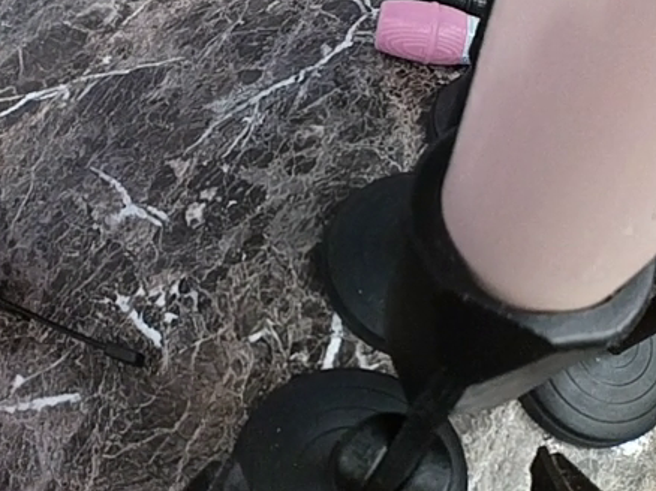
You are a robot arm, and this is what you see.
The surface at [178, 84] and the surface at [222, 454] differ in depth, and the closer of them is the surface at [222, 454].
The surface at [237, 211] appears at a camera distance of 29.6 cm.
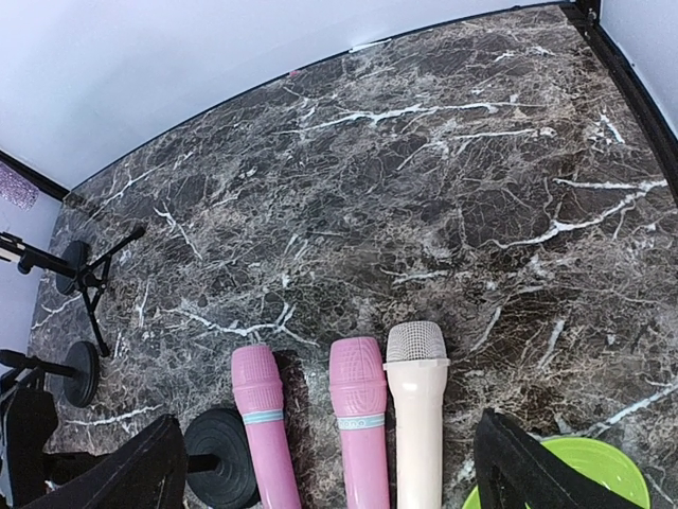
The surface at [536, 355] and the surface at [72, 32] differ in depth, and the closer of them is the surface at [536, 355].
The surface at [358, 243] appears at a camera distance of 34.5 cm.
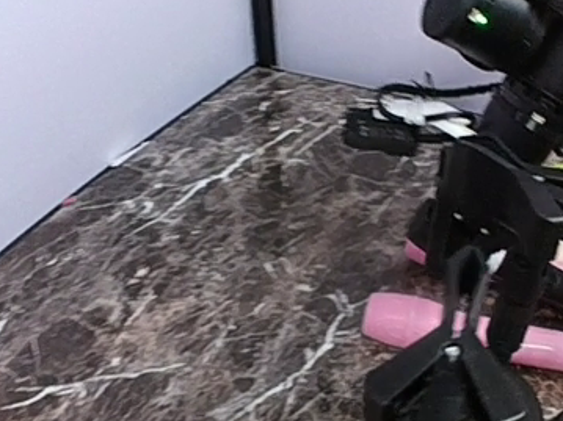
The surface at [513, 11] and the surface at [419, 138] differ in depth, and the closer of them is the surface at [513, 11].
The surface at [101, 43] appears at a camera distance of 63.9 cm.
